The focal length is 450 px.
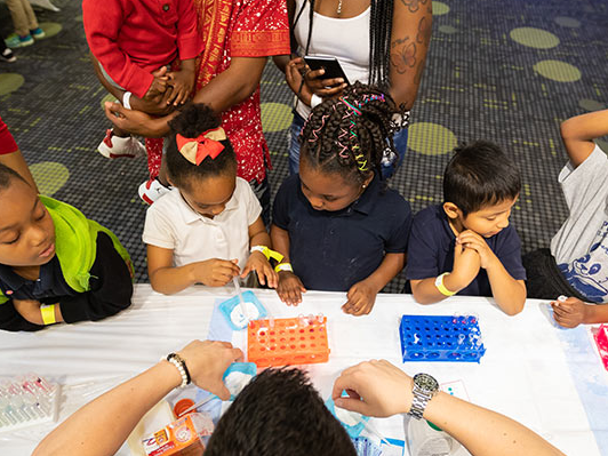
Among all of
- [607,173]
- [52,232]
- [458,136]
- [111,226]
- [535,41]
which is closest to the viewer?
[52,232]

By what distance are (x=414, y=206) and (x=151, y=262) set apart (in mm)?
1504

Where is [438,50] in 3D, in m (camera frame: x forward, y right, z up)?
(3.64, 1.10, 1.44)

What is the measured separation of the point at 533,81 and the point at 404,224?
2.68 meters

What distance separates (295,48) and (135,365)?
3.75ft

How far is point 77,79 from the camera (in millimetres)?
3490

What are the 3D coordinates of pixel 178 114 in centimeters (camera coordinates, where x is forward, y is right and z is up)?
(121, -32, 29)

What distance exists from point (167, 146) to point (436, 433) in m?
0.96

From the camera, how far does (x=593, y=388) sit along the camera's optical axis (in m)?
1.03

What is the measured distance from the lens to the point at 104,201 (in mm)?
2555

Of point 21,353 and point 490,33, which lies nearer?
point 21,353

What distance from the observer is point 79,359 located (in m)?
1.14

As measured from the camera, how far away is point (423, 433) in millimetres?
915

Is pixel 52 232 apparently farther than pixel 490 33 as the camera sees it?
No

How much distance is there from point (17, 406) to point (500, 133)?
2879 mm

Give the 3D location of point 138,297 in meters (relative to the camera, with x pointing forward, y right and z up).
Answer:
(1.28, -0.45, -0.19)

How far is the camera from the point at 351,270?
1398 mm

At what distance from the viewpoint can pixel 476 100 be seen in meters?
3.19

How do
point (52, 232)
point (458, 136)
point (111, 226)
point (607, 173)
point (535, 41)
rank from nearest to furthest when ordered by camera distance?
point (52, 232) → point (607, 173) → point (111, 226) → point (458, 136) → point (535, 41)

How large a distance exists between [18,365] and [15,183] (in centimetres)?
44

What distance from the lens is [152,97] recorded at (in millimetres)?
1291

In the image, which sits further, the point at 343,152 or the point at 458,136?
the point at 458,136

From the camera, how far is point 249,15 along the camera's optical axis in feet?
4.19
